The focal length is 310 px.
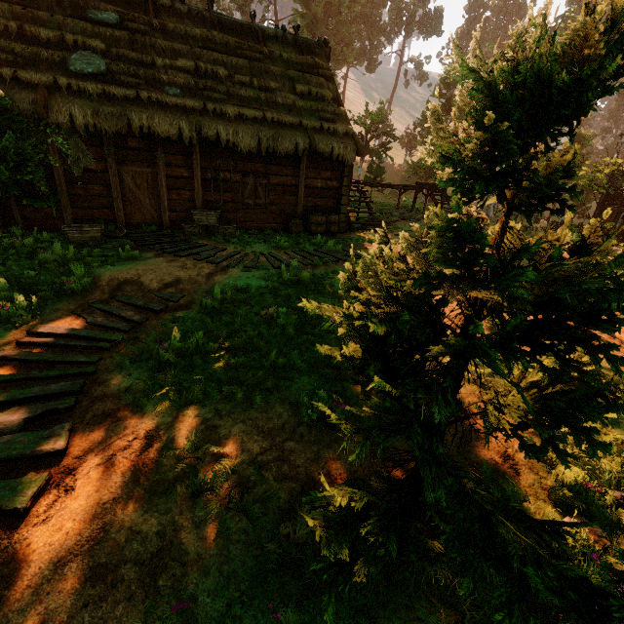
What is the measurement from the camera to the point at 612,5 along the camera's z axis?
1067 mm

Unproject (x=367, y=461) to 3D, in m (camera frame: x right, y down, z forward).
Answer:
(0.64, 1.73, 3.60)

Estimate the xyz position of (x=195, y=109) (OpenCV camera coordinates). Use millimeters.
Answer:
(-3845, -6677, 10297)

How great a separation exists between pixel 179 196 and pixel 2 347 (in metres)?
7.75

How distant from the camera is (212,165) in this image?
1099cm

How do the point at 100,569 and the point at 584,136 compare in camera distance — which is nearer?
the point at 100,569

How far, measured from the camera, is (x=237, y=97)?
11305 millimetres

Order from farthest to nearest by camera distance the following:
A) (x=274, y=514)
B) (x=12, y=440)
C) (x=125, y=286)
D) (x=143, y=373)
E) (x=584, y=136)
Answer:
(x=584, y=136)
(x=125, y=286)
(x=143, y=373)
(x=12, y=440)
(x=274, y=514)

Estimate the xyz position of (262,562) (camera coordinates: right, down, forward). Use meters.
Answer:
(-0.42, 2.14, 2.68)

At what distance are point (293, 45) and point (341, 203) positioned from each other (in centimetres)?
725

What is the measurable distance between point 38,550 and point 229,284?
540cm

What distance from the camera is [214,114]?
34.9 ft

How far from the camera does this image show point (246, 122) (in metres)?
11.0

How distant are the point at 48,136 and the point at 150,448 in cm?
1041

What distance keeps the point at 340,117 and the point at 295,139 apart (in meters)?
2.91

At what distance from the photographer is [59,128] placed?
914cm

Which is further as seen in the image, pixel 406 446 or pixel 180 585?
pixel 406 446

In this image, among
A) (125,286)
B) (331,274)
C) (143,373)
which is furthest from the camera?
(331,274)

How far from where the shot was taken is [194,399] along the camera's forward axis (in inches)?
165

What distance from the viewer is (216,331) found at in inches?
226

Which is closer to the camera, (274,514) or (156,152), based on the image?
(274,514)

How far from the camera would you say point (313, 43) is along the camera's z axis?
13.9 meters

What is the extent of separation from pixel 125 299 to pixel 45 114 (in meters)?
6.38
